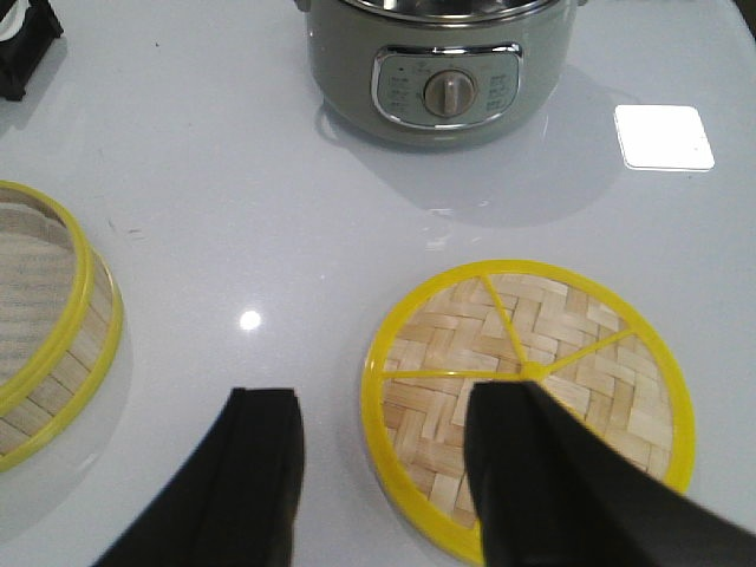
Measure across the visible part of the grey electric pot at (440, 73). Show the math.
True size: about 22.1 cm
Edge pixels: (313, 73), (559, 73)
Size in the image = 559 - 313 = 246 px
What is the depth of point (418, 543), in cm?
36.3
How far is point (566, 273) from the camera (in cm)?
45.2
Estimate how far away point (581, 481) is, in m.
0.078
